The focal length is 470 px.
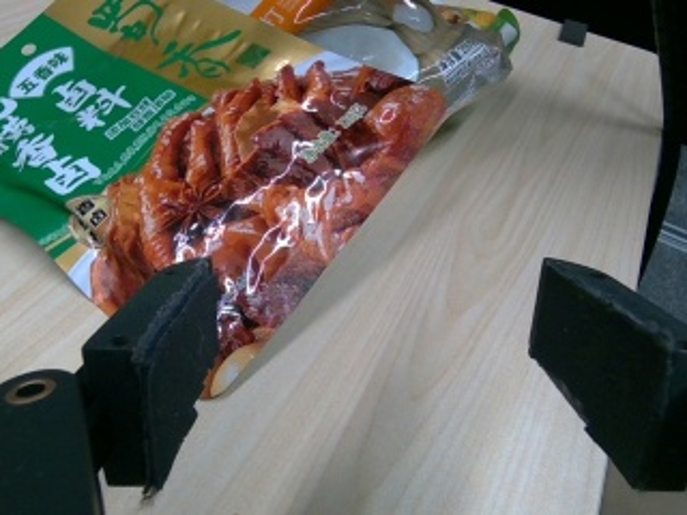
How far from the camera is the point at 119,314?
76 mm

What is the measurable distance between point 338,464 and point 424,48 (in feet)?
0.66

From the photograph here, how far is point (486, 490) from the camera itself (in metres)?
0.15

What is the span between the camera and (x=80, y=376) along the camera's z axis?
6.7cm

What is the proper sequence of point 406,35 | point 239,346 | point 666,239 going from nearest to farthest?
point 239,346
point 406,35
point 666,239

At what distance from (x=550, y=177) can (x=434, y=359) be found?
14.5 centimetres

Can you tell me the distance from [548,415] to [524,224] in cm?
10.1

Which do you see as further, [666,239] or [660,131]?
[666,239]

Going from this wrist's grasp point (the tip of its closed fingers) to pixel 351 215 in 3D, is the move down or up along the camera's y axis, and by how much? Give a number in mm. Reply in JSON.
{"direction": "up", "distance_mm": 25}

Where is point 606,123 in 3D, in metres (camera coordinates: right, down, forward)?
(0.174, -0.089, 0.310)

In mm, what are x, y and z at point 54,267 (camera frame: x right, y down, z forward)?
(-119, 4, 189)

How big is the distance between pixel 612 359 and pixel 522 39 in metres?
0.38

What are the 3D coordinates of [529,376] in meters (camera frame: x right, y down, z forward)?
(0.072, 0.046, 0.182)

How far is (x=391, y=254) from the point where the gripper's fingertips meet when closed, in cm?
10.2

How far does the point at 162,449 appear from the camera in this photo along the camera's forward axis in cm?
7.2

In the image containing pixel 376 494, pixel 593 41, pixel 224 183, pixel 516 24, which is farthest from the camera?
pixel 593 41

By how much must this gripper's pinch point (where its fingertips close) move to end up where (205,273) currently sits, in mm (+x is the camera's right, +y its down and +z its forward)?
(-36, -4, -19)

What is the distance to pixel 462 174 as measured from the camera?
0.26 metres

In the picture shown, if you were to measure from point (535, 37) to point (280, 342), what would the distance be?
0.35 m

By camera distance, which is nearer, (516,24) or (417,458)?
(417,458)

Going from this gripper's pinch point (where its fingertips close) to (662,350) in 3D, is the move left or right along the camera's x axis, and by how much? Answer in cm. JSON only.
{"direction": "right", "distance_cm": 3.8}

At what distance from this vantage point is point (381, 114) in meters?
0.21

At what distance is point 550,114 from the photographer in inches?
12.21

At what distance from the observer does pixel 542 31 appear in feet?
1.30

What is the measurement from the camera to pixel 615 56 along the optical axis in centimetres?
38.1

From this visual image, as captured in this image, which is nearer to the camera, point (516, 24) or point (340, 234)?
point (340, 234)

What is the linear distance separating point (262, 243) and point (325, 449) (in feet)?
0.26
